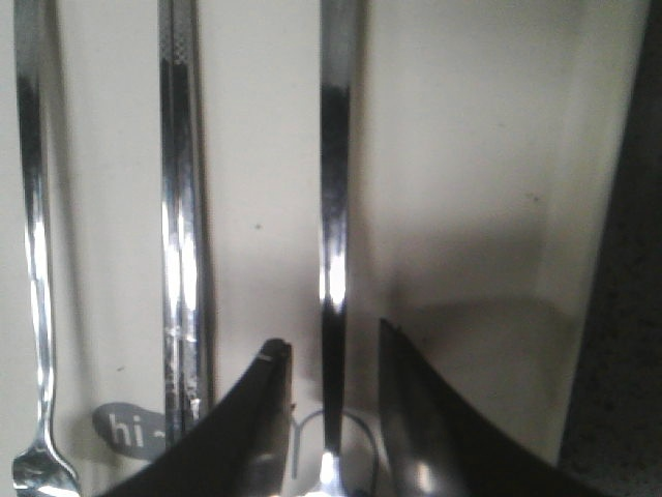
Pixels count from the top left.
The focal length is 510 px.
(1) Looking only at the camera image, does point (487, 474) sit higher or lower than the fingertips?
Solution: Lower.
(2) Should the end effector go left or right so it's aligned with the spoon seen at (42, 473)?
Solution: Left.
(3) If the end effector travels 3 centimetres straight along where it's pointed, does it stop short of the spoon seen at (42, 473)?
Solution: Nope.
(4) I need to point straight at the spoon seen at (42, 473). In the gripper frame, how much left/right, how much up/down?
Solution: Left by 8.6 centimetres; down by 4.6 centimetres.
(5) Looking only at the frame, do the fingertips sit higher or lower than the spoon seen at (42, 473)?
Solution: Higher.
